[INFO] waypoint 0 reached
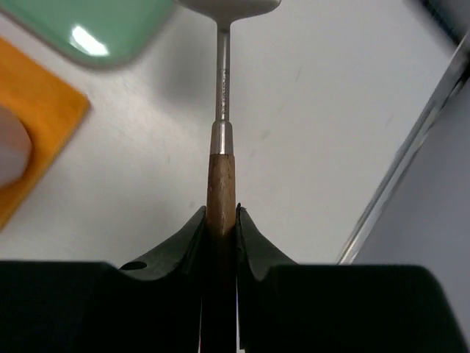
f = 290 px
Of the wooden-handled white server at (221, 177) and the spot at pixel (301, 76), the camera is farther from the spot at pixel (301, 76).
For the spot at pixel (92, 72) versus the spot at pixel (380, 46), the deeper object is the spot at pixel (380, 46).
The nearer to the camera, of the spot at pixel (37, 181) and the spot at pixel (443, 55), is the spot at pixel (37, 181).
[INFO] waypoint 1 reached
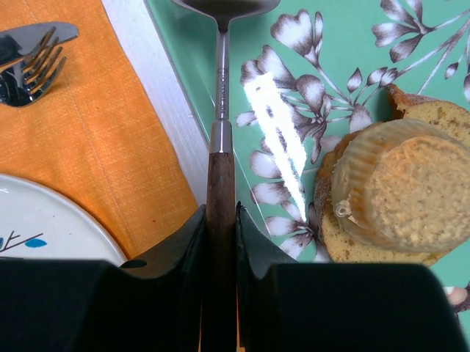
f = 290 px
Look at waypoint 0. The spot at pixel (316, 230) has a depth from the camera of 13.1 in.
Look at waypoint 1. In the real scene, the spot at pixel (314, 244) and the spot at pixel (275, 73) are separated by 4.4 in, point to point.
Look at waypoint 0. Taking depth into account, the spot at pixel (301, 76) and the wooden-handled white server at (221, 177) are 9.2 in apart.
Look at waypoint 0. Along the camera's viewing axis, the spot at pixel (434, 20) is 13.7 in out.
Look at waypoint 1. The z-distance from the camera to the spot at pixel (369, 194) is 4.8 in.
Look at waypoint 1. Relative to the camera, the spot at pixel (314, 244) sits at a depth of 7.3 in.
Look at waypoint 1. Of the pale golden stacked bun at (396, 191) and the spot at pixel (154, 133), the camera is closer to the pale golden stacked bun at (396, 191).
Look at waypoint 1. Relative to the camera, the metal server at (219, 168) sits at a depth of 4.6 in.
